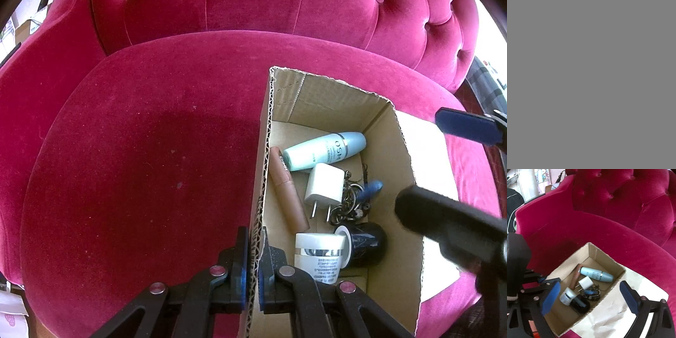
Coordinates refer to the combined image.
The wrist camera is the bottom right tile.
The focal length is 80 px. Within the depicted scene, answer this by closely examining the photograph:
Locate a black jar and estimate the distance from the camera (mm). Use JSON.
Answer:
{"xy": [580, 305], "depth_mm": 149}

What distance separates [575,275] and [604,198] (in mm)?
405

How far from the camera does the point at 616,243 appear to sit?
293 mm

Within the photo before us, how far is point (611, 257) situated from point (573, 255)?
132 millimetres

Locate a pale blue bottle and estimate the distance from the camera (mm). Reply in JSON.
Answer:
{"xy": [597, 274], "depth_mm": 195}

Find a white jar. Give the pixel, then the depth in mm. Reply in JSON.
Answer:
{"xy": [567, 296], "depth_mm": 161}

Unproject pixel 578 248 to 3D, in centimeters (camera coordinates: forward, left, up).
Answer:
(28.6, 4.6, 1.9)

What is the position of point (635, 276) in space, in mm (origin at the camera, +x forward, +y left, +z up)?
(206, -130, -65)

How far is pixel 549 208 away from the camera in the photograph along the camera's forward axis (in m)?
0.38

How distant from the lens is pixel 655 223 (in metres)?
0.27

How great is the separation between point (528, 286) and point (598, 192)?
21.62 inches

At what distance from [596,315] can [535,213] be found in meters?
0.54

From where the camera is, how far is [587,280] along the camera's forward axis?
190mm

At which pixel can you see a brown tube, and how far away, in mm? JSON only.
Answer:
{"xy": [575, 278], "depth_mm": 204}

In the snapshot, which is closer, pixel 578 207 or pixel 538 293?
pixel 538 293

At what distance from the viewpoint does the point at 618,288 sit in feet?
0.66

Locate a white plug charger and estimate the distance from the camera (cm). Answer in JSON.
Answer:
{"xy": [586, 282], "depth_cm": 18.8}

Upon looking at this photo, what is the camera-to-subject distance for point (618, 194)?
0.30 metres

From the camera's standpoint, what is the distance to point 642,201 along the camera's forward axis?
0.25 metres

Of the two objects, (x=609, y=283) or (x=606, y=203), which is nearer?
(x=609, y=283)

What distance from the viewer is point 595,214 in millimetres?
454

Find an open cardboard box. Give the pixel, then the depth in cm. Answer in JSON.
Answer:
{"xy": [602, 253], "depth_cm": 19.4}

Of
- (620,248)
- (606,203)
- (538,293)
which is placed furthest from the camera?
(606,203)
